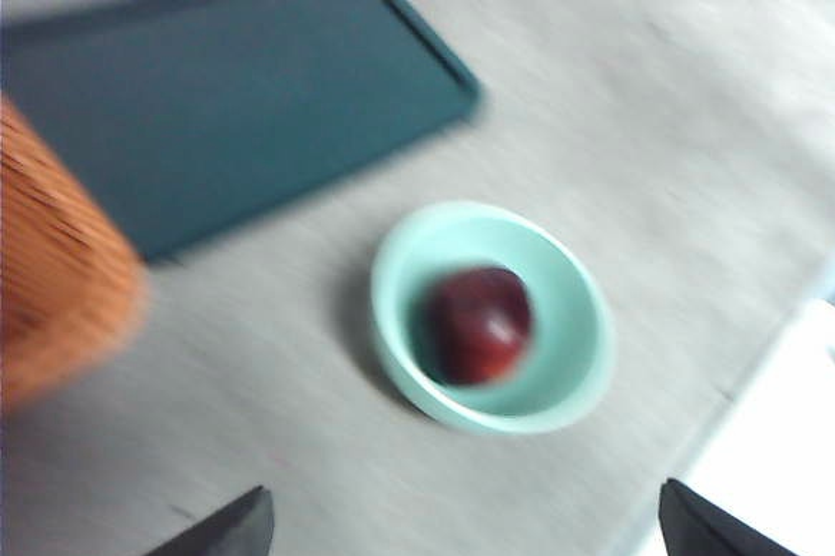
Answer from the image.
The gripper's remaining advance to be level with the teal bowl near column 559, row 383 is 198 mm.
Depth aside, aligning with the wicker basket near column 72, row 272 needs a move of 150 mm left and 10 mm up.
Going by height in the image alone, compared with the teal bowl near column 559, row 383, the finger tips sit lower.
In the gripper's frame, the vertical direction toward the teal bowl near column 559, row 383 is down.
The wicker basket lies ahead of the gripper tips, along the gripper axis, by 135 mm.
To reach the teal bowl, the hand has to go right.
